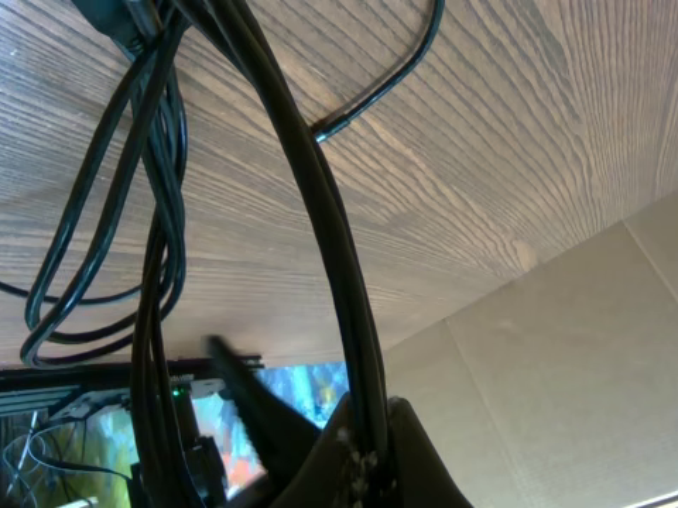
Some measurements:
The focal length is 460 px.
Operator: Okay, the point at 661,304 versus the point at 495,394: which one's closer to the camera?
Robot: point at 661,304
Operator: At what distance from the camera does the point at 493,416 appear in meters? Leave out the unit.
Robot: 0.86
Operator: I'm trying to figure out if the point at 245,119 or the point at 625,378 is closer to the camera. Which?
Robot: point at 245,119
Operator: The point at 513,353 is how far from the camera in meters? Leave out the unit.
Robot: 0.85
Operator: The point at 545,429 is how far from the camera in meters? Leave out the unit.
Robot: 0.80
